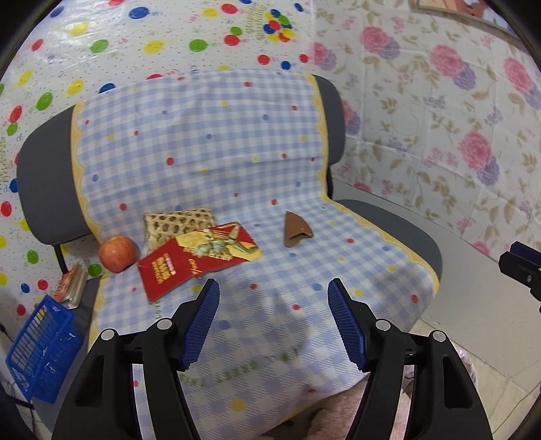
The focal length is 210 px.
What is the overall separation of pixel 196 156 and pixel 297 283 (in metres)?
0.29

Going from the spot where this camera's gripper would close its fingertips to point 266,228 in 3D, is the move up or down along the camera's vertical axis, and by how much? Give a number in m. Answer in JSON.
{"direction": "up", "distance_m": 0.039}

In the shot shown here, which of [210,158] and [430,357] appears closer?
[430,357]

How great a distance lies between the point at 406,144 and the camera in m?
0.51

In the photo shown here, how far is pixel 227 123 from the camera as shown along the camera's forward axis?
37.1 centimetres

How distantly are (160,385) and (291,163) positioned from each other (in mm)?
480

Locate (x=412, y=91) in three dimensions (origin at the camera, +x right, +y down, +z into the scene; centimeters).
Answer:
(41.9, -41.6, 41.2)

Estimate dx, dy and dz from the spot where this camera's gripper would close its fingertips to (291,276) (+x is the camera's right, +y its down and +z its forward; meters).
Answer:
(0.029, 0.032, 0.175)

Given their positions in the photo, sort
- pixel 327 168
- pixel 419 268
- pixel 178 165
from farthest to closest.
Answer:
pixel 327 168 > pixel 178 165 > pixel 419 268

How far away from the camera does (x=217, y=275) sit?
1.009 ft

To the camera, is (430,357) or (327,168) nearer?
(430,357)

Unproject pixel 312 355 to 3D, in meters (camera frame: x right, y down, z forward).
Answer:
(0.045, 0.139, 0.200)

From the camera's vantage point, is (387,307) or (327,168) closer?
(387,307)

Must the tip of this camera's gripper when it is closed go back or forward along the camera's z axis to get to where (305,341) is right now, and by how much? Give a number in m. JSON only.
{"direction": "forward", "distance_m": 0.082}

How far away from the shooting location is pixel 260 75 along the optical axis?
383mm

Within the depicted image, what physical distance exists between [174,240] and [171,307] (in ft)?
0.35

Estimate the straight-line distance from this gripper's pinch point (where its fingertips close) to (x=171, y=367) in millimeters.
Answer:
87

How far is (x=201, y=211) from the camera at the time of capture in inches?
14.93

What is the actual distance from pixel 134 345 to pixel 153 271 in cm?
25.2

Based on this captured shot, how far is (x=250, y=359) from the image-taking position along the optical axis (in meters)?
0.18

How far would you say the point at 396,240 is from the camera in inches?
14.42

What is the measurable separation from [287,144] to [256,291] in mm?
332

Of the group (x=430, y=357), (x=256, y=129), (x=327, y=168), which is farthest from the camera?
(x=327, y=168)

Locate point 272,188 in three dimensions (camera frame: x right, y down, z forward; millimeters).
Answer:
(0, -99, 485)

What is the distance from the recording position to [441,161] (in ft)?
1.44

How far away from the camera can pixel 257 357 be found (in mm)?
187

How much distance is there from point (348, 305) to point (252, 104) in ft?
1.41
